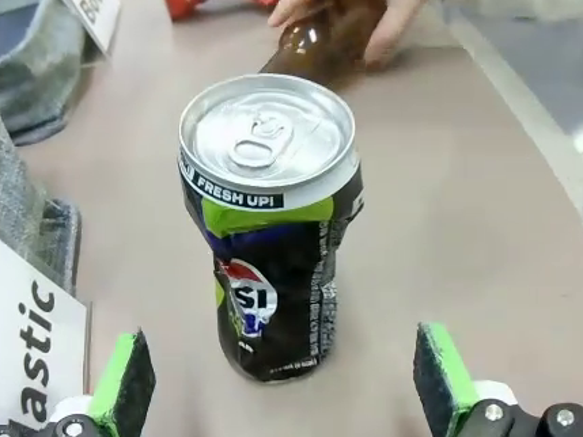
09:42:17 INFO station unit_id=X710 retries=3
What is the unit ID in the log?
X710
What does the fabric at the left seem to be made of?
Denim
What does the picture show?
A dented drink can stands on a flat surface between open gripper fingers, with a hand holding a brown bottle behind it and denim fabric at the left.
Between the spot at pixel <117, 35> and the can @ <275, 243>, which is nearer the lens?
The can @ <275, 243>.
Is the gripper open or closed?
The gripper is open.
